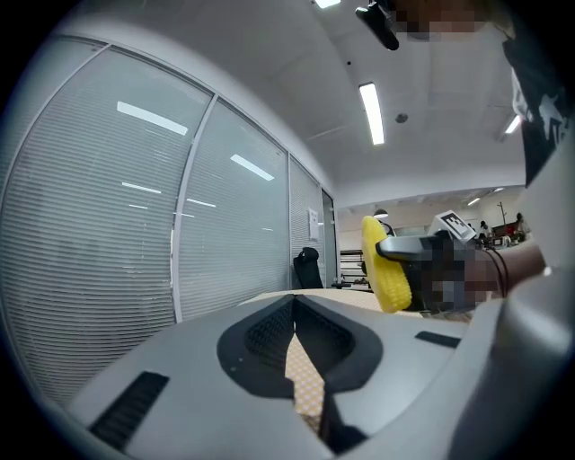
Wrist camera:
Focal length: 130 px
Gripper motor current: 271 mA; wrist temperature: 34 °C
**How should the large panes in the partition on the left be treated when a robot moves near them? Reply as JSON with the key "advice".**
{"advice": "Move slowly and avoid bumping them, since glass can crack or break."}

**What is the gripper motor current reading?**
The gripper motor current is 271 mA.

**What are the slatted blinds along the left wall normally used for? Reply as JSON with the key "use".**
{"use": "controlling light and giving privacy"}

**How far does the spot at (367, 111) lie from the point of view of this shot? Use m. No need to be exact.**
1.4 metres.

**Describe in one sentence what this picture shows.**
A wide-angle view past a grey and black gripper shows an indoor room with glass partitions and ceiling lights, and a bright yellow object held up on the right.

**How far back from the lens is the spot at (262, 138)? Use m. No need to be exact.**
1.3 metres.

**The spot at (287, 154) — depth? Use m. No need to be exact.**
1.7 metres.

